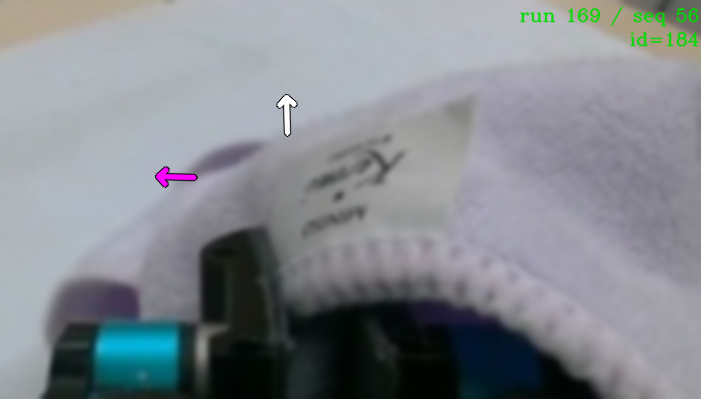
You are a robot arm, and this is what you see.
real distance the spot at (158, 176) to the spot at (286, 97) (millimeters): 82
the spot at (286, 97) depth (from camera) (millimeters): 340
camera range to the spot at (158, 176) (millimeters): 279
